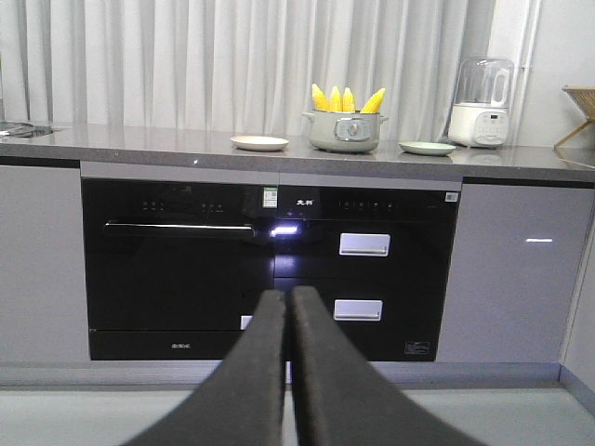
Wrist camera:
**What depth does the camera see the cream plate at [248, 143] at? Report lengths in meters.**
1.454 meters

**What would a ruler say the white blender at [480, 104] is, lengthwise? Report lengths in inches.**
13.9 inches

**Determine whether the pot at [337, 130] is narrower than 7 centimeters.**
No

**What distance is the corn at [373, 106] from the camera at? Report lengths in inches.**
62.1 inches

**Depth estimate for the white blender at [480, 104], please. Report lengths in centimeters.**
186.8 centimeters

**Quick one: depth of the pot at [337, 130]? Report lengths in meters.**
1.485 meters

